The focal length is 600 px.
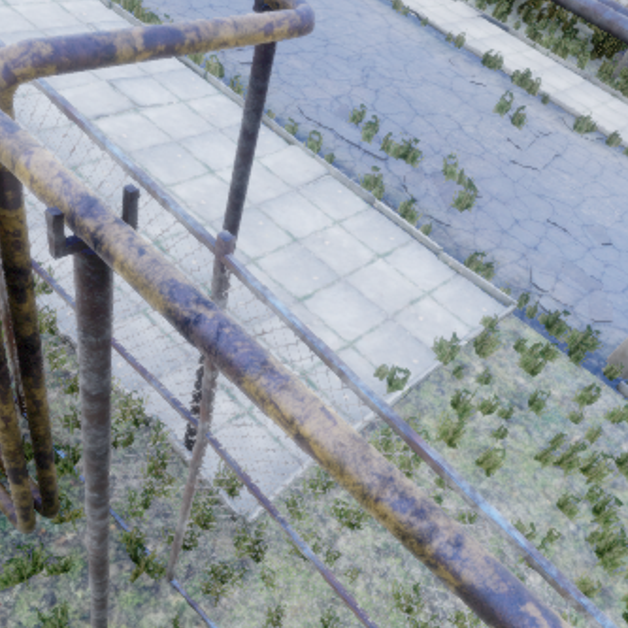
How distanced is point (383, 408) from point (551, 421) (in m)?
6.95

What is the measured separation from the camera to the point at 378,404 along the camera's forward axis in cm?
237

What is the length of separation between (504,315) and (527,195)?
176 inches

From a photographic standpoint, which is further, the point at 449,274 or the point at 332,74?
the point at 332,74

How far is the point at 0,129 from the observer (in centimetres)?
199

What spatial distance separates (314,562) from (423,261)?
301 inches

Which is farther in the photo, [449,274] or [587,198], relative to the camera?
[587,198]

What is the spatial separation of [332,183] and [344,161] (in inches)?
36.2

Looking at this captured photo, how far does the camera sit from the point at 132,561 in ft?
17.8

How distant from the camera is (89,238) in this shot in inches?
71.1

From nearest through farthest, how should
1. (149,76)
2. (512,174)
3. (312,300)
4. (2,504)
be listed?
(2,504) < (312,300) < (149,76) < (512,174)

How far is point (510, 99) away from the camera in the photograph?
16816mm

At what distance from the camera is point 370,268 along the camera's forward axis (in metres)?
9.90

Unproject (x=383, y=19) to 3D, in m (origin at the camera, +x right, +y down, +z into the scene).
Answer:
(1.92, -7.89, 18.37)

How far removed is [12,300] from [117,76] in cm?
1022

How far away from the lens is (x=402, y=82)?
1563 cm

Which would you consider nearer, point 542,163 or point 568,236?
point 568,236

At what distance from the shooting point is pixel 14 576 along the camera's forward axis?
16.2 feet

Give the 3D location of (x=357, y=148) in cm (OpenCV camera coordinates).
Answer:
(85, -313, 1266)

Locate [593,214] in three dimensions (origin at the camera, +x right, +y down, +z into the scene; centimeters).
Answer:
(592, -198, 1345)

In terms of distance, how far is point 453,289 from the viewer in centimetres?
1011

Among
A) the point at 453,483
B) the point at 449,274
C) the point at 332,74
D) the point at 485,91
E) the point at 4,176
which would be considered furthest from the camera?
the point at 485,91

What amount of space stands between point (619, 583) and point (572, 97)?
15.0m
